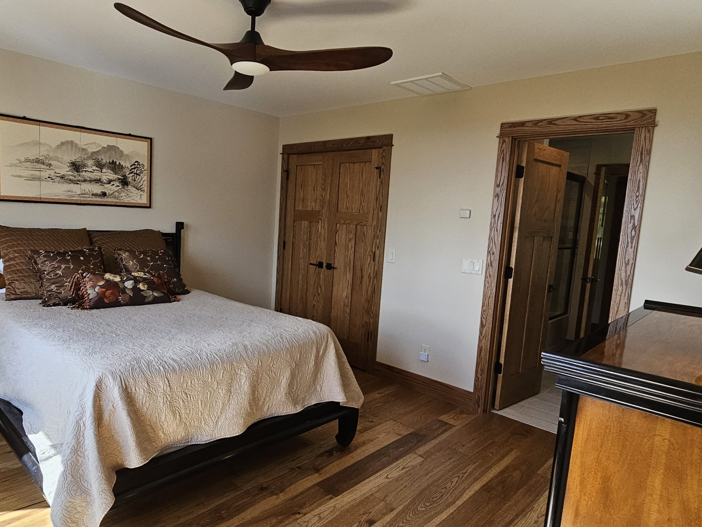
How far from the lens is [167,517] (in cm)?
204

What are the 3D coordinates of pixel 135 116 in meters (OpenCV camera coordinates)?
(-1.74, -1.18, 3.66)

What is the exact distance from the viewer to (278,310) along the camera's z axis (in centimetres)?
498

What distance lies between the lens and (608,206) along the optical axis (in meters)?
5.34

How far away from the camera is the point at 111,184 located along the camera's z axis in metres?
3.57

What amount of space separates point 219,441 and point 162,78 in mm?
2767

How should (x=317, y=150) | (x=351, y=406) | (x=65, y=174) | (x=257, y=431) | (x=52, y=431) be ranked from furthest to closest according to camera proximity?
(x=317, y=150), (x=65, y=174), (x=351, y=406), (x=257, y=431), (x=52, y=431)

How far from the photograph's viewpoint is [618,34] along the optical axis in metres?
2.53

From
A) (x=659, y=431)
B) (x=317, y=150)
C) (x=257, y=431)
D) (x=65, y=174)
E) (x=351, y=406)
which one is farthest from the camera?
(x=317, y=150)

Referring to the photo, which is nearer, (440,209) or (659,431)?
(659,431)

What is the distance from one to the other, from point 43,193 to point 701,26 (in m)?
3.98

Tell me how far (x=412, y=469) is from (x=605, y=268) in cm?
382

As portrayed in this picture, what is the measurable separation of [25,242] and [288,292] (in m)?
2.44

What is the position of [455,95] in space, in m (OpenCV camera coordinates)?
(0.75, -1.24, 3.59)

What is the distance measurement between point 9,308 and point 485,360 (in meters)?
3.12

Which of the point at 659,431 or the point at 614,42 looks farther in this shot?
the point at 614,42

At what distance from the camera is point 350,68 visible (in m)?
2.31

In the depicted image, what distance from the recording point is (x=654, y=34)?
2.52 meters

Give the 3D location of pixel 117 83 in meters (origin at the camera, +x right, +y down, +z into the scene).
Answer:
(-1.82, -1.40, 3.52)

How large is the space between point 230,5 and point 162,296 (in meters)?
1.81

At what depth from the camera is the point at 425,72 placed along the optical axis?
126 inches

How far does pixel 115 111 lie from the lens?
3532mm

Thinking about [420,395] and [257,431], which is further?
[420,395]
